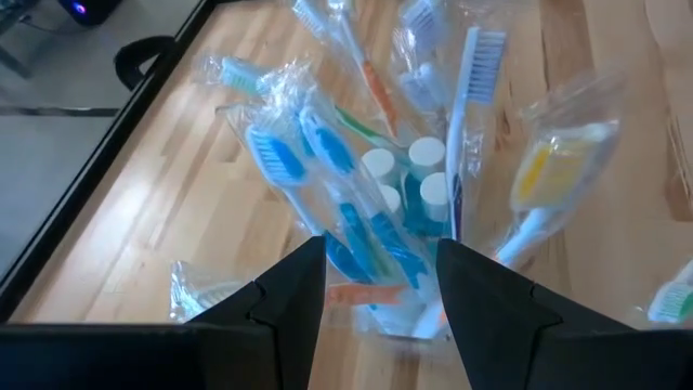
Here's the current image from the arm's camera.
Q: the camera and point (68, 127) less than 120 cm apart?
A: No.
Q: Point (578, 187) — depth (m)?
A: 0.096 m.
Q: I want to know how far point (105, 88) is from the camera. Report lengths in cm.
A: 230.1 cm.
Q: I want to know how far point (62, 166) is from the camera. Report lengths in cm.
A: 196.2 cm.
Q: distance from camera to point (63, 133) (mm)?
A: 2135 mm.
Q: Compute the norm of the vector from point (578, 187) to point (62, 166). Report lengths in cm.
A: 252.0 cm.
